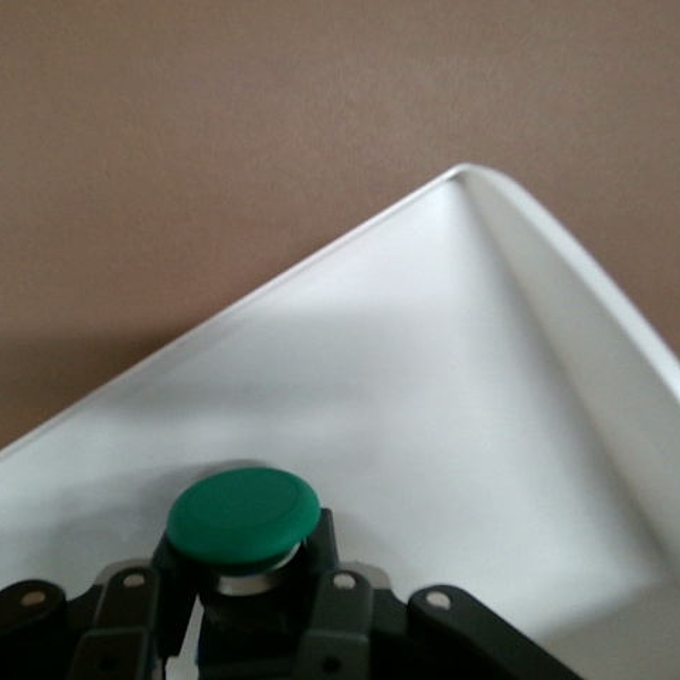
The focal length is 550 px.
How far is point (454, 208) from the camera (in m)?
0.157
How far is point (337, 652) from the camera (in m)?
0.090
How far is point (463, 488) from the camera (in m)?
0.178
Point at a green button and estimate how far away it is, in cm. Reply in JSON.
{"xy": [242, 516], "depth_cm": 13.4}
